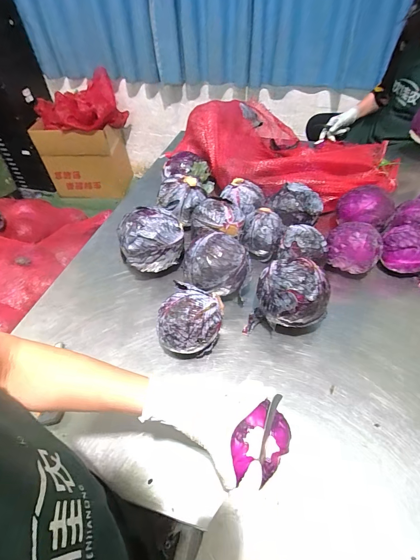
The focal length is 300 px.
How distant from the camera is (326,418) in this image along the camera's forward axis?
19.43 inches

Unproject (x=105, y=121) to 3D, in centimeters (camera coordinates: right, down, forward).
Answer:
(-67.6, -101.8, 191.3)

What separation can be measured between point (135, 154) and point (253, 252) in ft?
6.446

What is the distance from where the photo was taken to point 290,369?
0.556m

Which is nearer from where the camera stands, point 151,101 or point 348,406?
point 348,406

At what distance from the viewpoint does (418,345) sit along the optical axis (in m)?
0.583

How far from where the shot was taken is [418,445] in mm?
461

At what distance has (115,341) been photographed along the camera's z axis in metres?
0.612

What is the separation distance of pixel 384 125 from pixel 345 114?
17.8 centimetres

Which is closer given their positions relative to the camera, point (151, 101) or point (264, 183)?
point (264, 183)

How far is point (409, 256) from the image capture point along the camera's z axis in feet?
2.180

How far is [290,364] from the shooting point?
0.564 m

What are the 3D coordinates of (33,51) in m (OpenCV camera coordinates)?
(-1.136, -1.472, 1.912)

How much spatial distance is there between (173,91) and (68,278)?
1.704m

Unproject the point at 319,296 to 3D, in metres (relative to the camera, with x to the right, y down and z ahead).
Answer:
(0.197, 0.029, 0.533)

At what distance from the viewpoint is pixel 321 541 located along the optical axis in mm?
387

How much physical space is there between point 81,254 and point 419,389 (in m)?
0.808

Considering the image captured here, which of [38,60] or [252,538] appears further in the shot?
[38,60]

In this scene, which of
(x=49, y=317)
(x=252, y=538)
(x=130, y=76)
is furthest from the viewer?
(x=130, y=76)

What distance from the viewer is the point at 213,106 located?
3.074 ft

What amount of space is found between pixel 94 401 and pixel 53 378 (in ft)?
0.175

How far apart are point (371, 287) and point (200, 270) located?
41.2cm

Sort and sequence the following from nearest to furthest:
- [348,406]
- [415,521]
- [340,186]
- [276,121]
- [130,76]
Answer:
[415,521] < [348,406] < [340,186] < [276,121] < [130,76]
